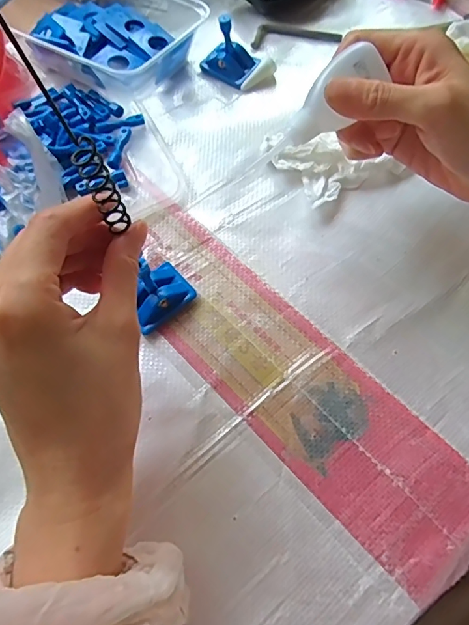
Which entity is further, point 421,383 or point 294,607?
point 421,383

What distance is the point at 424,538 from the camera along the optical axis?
24.9 cm

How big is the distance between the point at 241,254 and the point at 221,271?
19 mm

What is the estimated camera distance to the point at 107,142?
1.191ft

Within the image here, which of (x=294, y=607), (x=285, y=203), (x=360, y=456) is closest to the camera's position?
(x=294, y=607)

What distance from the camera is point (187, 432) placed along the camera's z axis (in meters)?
0.27

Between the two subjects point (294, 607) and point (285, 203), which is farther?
point (285, 203)

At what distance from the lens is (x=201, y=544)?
0.805 ft

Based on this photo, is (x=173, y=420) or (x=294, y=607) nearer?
(x=294, y=607)

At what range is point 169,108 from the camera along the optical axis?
39.1 cm

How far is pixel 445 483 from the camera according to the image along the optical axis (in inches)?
10.16

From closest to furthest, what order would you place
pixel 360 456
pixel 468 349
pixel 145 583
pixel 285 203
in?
1. pixel 145 583
2. pixel 360 456
3. pixel 468 349
4. pixel 285 203

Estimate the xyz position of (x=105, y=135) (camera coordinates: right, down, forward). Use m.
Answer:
(-0.100, -0.138, 0.364)

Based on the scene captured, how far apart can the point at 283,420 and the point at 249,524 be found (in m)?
0.06

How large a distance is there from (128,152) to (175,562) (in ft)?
0.94

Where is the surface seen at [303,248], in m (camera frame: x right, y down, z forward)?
(0.048, -0.045, 0.327)

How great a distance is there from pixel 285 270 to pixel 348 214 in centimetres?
6.5

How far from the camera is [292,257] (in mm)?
325

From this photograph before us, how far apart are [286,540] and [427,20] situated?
449 mm

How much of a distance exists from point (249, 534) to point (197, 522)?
0.03 m

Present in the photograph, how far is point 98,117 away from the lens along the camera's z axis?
0.37 meters

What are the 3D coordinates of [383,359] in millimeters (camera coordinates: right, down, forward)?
(92, 29, 291)

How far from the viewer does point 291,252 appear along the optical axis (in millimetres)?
326
